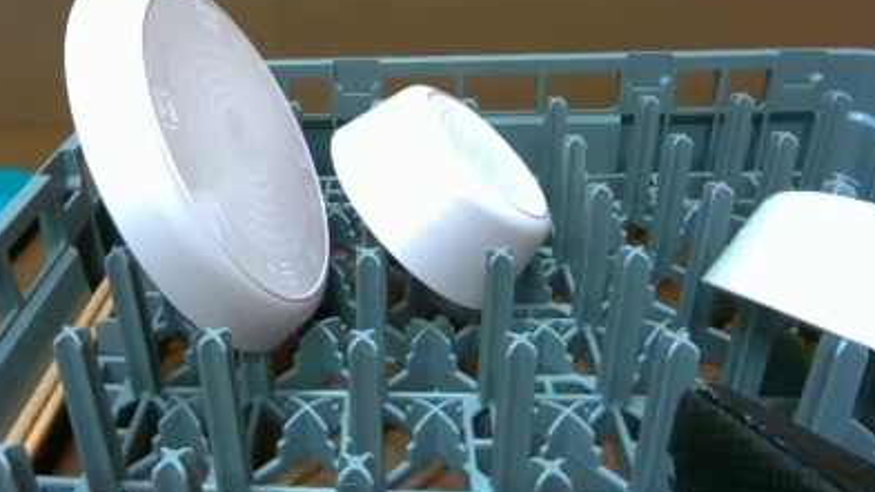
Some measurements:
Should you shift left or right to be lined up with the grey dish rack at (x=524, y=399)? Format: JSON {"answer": "right"}
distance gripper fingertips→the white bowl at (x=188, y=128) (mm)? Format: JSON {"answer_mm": 204}
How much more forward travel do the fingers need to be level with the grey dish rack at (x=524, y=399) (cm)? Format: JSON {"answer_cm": 11.9}
